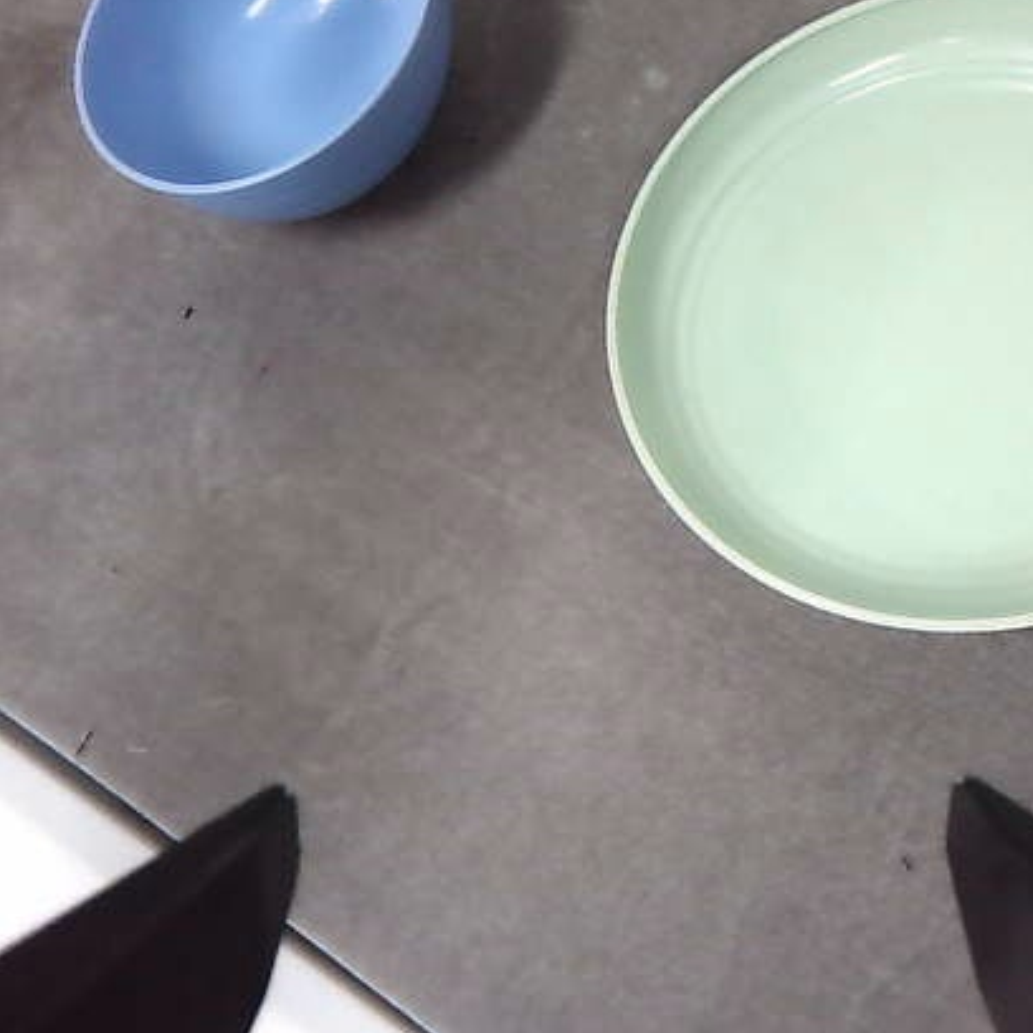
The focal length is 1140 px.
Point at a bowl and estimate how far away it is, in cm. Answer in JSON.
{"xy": [264, 69], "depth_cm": 43.7}
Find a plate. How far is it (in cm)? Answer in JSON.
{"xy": [983, 297], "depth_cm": 34.1}
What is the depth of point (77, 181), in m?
0.46
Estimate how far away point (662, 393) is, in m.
0.35
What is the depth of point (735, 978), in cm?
30.6
